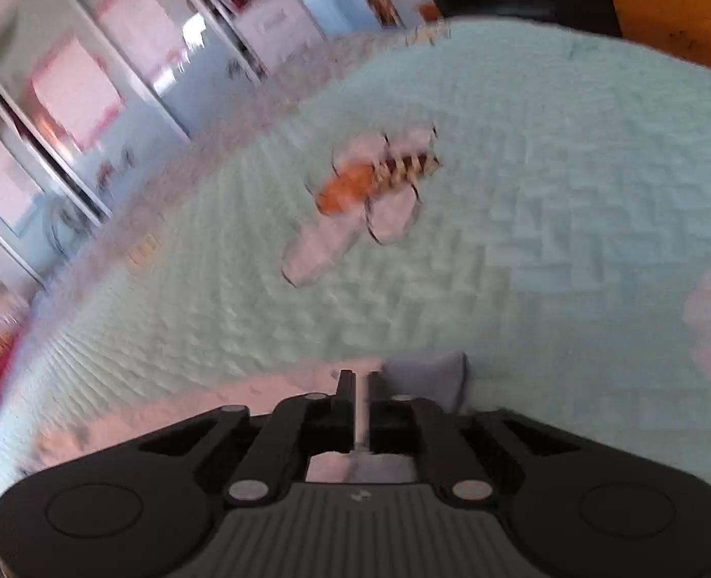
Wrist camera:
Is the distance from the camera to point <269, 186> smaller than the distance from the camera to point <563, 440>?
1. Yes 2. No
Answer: 2.
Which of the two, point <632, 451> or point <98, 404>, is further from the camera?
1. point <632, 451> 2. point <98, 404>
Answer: 2.
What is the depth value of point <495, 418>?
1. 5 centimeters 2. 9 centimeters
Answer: 2.
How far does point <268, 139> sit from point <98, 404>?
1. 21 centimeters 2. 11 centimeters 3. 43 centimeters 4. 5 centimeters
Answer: 3.
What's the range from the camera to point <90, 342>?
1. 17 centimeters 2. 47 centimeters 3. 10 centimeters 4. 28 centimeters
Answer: 2.
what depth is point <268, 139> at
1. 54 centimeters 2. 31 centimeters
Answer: 1.
